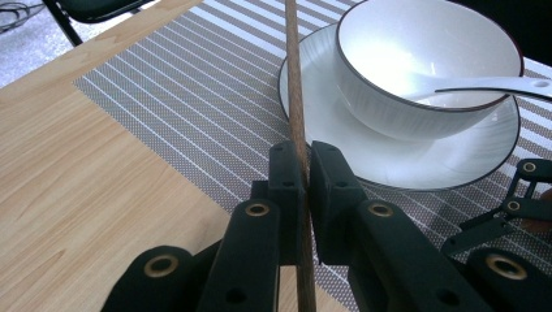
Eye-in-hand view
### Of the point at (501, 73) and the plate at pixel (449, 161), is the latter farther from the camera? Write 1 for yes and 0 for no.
1

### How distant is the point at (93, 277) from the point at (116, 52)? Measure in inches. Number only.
9

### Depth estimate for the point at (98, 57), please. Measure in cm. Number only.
29

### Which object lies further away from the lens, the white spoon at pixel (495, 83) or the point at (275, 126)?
point at (275, 126)

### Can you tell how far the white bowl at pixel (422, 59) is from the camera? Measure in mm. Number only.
213

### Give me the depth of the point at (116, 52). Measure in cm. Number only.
29

